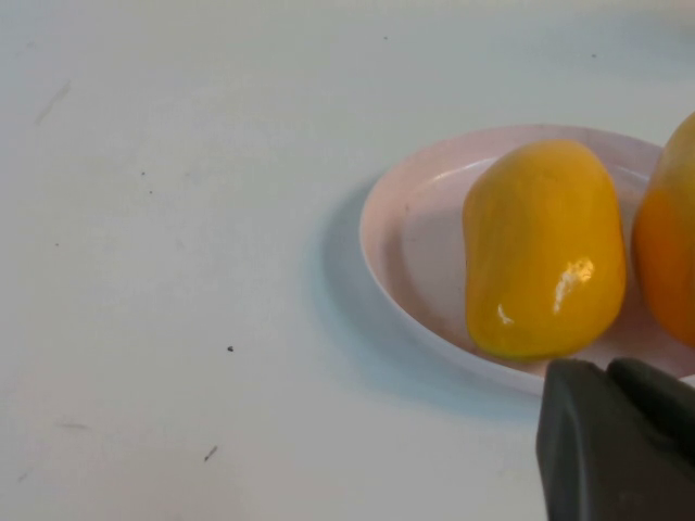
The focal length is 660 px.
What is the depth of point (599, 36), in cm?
51.4
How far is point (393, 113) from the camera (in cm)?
43.8
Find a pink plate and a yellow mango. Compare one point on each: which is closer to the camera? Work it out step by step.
Pink plate: at (411, 238), depth ≈ 33.7 cm
Yellow mango: at (541, 214), depth ≈ 25.6 cm
Compare the depths: 25.6 < 33.7
Closer: yellow mango
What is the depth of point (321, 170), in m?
0.391
